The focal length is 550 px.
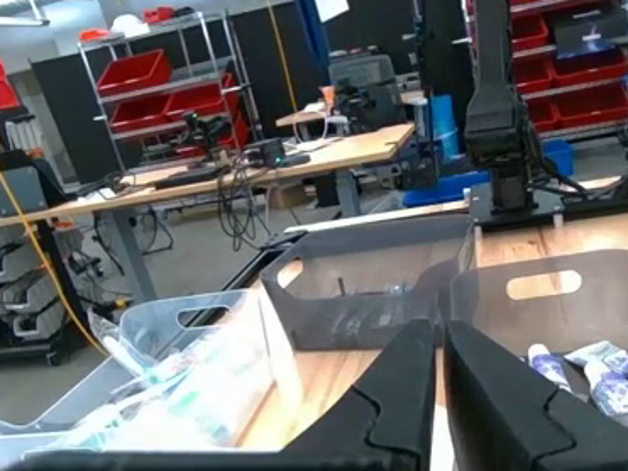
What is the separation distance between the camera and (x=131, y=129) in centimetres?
508.9

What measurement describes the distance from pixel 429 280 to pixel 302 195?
3.386 metres

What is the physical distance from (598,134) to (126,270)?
3.211 metres

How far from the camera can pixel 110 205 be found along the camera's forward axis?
7.724ft

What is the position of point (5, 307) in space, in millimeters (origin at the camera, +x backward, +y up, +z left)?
(-2823, -349, 1458)

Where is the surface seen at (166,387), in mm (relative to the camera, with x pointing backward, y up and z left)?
(-439, -118, 112)

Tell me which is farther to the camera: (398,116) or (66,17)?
(66,17)

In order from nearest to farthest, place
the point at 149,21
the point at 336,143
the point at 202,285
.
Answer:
1. the point at 336,143
2. the point at 202,285
3. the point at 149,21

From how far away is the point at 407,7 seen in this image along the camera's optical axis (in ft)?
14.017

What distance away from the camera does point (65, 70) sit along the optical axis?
5.309 metres

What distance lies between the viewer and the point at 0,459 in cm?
36.5

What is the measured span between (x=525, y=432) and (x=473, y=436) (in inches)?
0.81

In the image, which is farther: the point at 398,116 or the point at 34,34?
the point at 34,34

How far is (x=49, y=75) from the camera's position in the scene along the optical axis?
537.4 cm

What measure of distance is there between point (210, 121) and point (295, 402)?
8.284 feet

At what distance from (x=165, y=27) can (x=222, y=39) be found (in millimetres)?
506

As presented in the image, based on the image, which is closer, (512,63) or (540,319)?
(540,319)

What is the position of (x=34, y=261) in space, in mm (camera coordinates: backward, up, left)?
(-2881, -133, 1352)

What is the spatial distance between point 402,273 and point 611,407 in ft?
1.209

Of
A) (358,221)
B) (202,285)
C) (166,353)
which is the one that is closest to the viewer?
(166,353)

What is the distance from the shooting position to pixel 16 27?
5.390 meters

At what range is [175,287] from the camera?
3478mm

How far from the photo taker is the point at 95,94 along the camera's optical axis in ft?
17.311
